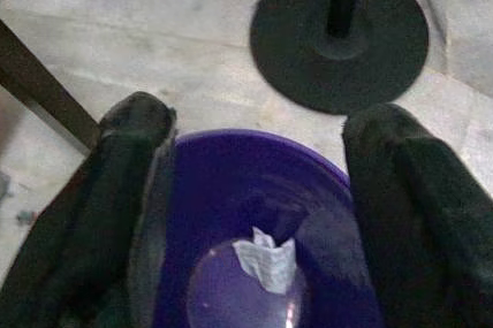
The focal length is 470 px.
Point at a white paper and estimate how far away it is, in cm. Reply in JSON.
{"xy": [268, 262], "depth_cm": 60.2}
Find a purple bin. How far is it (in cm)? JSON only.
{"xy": [212, 317], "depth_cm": 62.3}
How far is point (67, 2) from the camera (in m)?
0.879
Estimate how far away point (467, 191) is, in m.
0.066
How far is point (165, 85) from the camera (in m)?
0.787
